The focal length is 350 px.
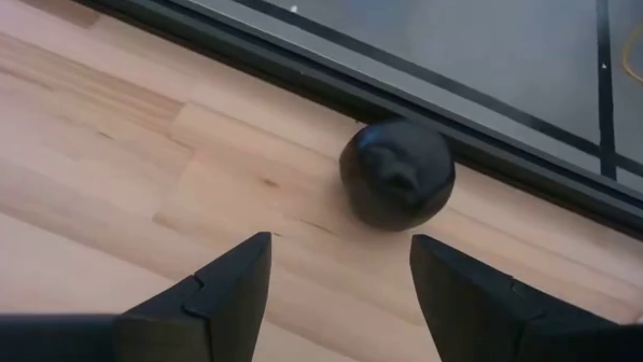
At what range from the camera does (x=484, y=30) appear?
124.5cm

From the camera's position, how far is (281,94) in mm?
224

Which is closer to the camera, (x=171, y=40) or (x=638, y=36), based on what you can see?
(x=171, y=40)

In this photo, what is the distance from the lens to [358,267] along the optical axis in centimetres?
18.4

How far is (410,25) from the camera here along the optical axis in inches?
45.05

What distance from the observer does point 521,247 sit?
209mm

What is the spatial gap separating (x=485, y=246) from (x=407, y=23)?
3.612 feet

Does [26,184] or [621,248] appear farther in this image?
[621,248]

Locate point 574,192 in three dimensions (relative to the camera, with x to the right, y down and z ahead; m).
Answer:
(0.161, 0.007, 0.223)

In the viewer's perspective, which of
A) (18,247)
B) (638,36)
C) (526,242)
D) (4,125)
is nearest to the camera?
(18,247)

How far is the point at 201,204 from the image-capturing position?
0.182 meters

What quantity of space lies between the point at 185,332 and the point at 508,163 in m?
0.223

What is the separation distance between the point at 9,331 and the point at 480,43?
1395 millimetres

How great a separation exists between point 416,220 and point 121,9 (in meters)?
0.222

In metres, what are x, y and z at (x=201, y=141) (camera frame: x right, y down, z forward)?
(-0.068, -0.022, 0.198)

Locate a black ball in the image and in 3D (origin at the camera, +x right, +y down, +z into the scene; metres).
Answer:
(395, 172), at (0.035, -0.004, 0.164)

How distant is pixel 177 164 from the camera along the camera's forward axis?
189 millimetres

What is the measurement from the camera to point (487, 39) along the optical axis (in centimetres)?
122.5
